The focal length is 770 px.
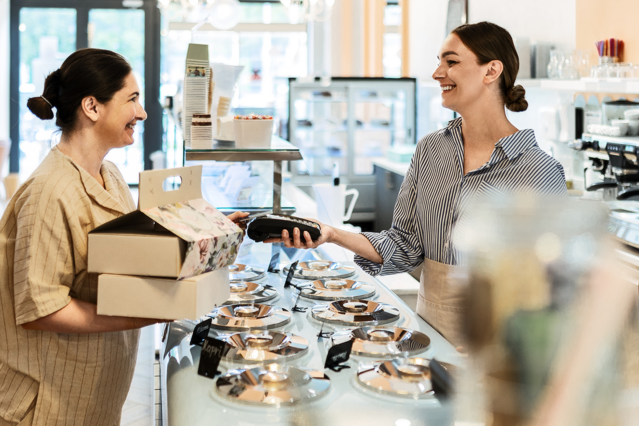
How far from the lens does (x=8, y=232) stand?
165 centimetres

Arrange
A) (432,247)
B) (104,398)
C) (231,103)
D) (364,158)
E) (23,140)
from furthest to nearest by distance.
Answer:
(23,140)
(364,158)
(231,103)
(432,247)
(104,398)

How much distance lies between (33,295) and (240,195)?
62.6 inches

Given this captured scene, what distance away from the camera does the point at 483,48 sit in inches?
82.3

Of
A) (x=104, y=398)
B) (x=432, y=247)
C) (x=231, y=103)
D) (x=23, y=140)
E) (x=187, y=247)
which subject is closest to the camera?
(x=187, y=247)

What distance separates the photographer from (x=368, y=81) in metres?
7.89

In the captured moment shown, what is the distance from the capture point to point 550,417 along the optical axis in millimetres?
560

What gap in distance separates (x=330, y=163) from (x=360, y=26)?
3127mm

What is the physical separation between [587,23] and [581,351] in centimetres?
462

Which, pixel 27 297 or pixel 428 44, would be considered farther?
pixel 428 44

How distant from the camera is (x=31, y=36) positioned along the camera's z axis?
451 inches

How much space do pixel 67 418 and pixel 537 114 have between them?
473cm

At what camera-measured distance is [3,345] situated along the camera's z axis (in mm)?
1654

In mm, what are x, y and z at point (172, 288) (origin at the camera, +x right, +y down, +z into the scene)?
(-279, 143, 1480)

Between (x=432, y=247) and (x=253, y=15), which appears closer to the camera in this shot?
(x=432, y=247)

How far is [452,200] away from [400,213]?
0.71ft

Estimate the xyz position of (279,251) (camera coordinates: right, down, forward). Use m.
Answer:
(-0.14, 0.13, 2.72)

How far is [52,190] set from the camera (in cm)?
159

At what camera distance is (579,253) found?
56 cm

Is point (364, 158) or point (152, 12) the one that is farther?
point (152, 12)

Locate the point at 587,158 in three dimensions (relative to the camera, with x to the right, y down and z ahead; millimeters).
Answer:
(1577, -324, 4580)

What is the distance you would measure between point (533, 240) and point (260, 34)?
11.7m

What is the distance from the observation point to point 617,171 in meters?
3.84
